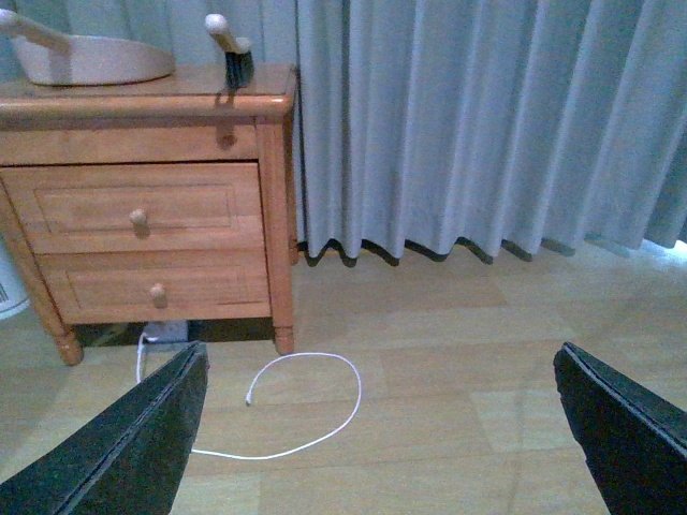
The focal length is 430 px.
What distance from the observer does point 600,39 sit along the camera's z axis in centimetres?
86.6

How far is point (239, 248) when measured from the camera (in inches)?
28.64

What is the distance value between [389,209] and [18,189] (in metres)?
0.68

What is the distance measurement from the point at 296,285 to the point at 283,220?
0.38 m

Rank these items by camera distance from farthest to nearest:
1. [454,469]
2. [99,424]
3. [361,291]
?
[361,291], [454,469], [99,424]

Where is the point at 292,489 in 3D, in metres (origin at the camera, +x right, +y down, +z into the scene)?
(-0.077, 0.342, 0.639)

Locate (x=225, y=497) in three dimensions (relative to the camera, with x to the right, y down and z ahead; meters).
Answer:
(-0.172, 0.343, 0.618)

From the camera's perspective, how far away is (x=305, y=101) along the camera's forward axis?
34.60 inches

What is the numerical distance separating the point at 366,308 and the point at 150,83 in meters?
0.64

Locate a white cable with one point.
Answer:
[360,385]

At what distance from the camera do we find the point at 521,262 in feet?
3.69

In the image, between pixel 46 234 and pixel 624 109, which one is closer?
pixel 46 234

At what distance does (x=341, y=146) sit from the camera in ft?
3.04

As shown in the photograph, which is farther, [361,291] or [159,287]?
[361,291]

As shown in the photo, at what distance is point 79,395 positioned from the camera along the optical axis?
2.514ft

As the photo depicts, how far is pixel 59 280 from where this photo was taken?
2.399ft

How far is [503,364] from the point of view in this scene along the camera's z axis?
0.89 m

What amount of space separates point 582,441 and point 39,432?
86.3 cm
